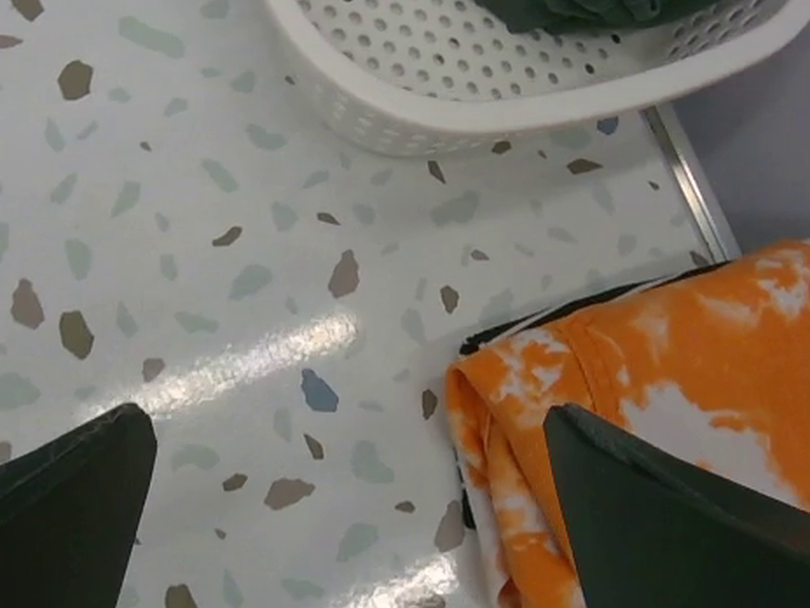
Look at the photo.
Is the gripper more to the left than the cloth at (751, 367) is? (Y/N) Y
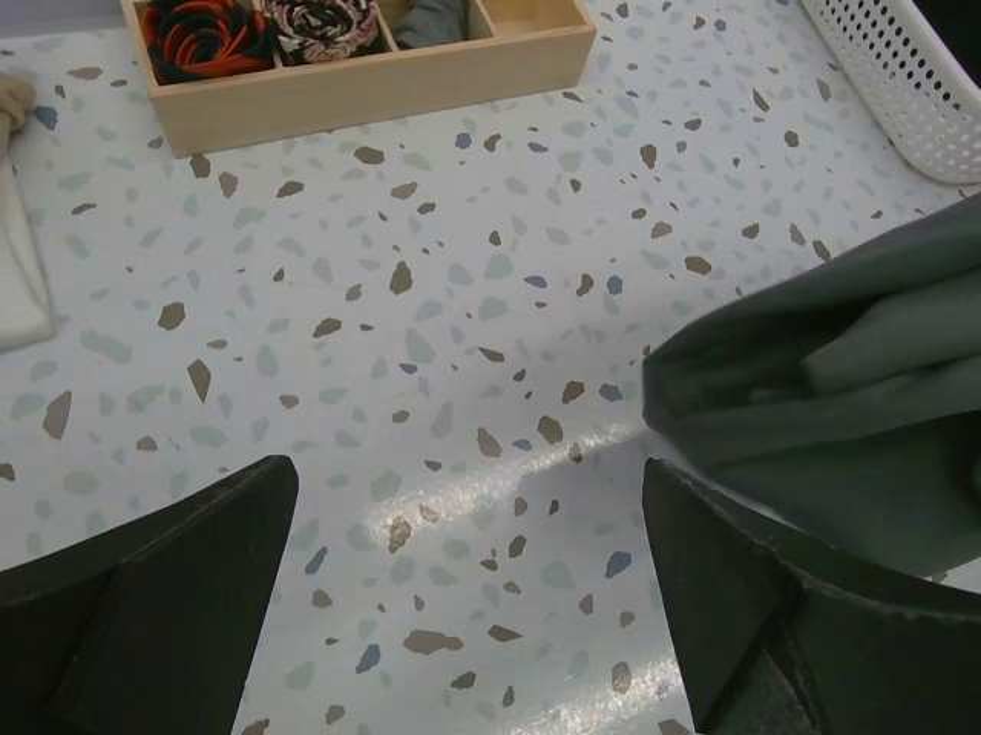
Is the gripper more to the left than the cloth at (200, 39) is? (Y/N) N
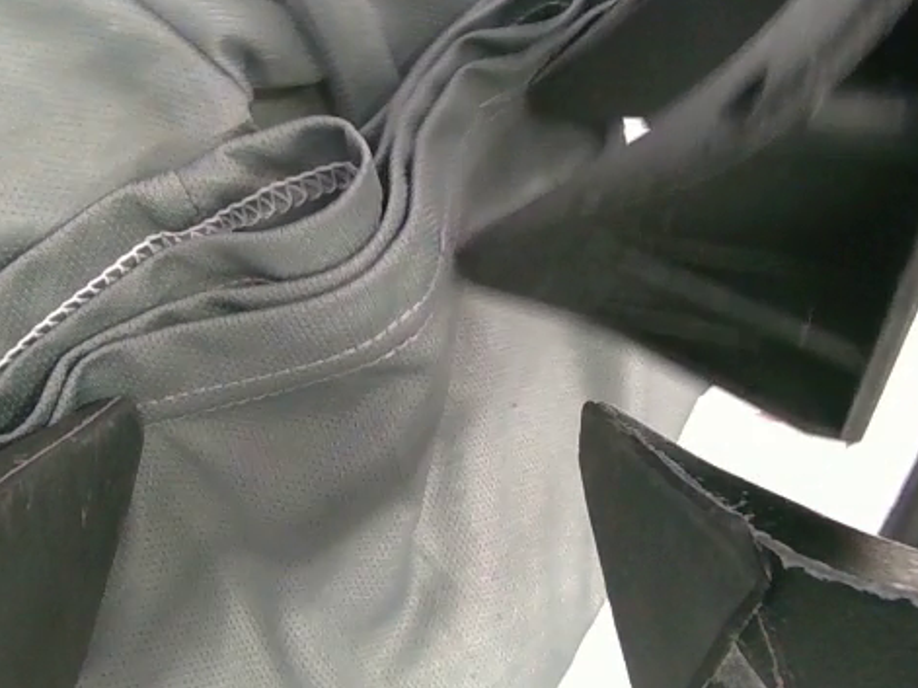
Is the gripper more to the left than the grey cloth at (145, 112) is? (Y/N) N
